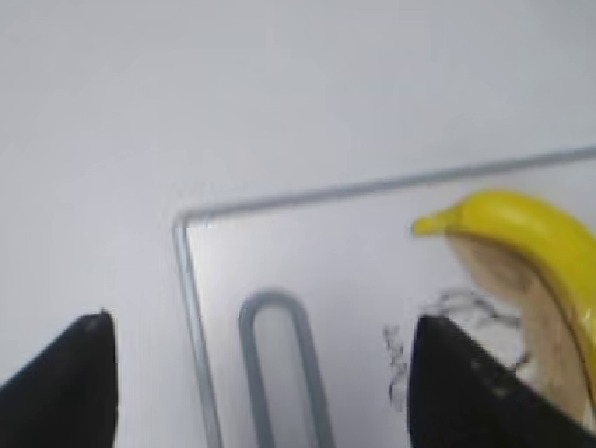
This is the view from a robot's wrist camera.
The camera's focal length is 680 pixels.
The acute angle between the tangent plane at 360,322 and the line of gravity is 89°.
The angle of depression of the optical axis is 78°.
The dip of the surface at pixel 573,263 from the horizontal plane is 18°.
